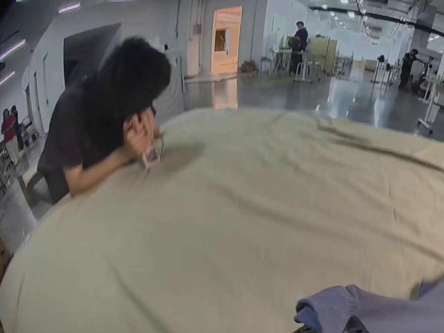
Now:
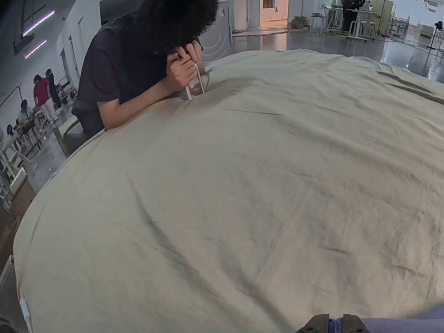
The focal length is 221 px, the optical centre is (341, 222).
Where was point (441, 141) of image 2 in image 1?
[373, 194]
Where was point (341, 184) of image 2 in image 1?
[285, 252]
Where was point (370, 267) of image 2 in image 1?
hidden
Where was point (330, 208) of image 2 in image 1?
[277, 275]
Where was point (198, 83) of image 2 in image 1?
[153, 149]
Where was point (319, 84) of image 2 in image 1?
[264, 148]
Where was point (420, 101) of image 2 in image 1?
[355, 153]
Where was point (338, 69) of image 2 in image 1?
[281, 127]
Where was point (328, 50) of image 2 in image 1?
[276, 95]
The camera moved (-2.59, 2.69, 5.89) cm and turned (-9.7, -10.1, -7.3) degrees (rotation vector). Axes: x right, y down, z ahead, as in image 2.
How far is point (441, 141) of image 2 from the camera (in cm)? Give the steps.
In image 1: (373, 194)
Lens distortion: too large to triangulate
Estimated depth ≈ 35.2 cm
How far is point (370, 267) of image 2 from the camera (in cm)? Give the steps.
In image 1: hidden, so can't triangulate
Estimated depth ≈ 19.4 cm
